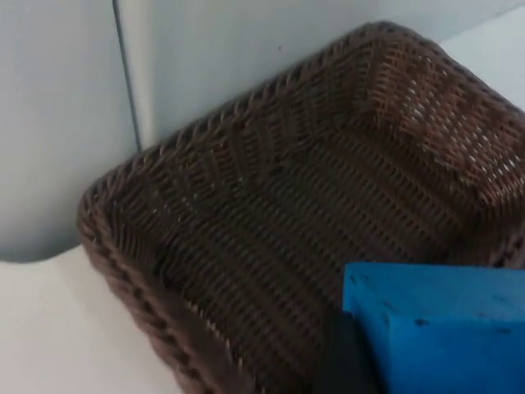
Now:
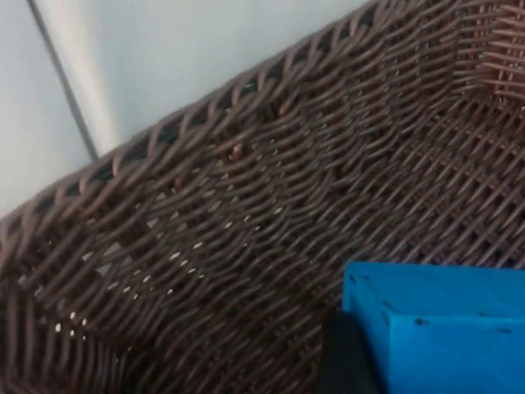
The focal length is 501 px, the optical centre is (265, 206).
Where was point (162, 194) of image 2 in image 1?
[181, 167]
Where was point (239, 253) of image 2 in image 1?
[217, 202]
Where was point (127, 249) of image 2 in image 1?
[161, 194]
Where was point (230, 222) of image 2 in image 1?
[214, 184]
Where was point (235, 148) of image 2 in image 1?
[220, 144]
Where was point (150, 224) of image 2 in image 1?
[174, 182]
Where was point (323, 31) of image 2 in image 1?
[272, 80]
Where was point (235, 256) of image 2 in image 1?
[215, 203]
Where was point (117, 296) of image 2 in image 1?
[155, 218]
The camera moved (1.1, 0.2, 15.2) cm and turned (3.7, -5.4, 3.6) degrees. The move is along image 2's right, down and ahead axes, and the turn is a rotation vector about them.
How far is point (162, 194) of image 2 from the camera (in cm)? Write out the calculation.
In image 1: (181, 167)
Lens distortion: small
Corrected for the turn = (181, 167) rotated by (-3.7, 5.4, -3.6) degrees = (228, 203)
Disparity in x = 228 - 162 = 66 px
Pixels from centre = 228 - 265 = -37 px
Depth = (focal length · move right - pixels from centre · move ahead) / disparity = (501 · 1.1 - (-37) · 15.2) / 66 = (551.1 - (-562.4)) / 66 = 1113.5 / 66 = 16.9 cm
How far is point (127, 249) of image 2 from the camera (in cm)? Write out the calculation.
In image 1: (161, 194)
Lens distortion: small
Corrected for the turn = (161, 194) rotated by (-3.7, 5.4, -3.6) degrees = (210, 231)
Disparity in x = 210 - 127 = 83 px
Pixels from centre = 210 - 265 = -55 px
Depth = (focal length · move right - pixels from centre · move ahead) / disparity = (501 · 1.1 - (-55) · 15.2) / 83 = (551.1 - (-836)) / 83 = 1387.1 / 83 = 16.7 cm
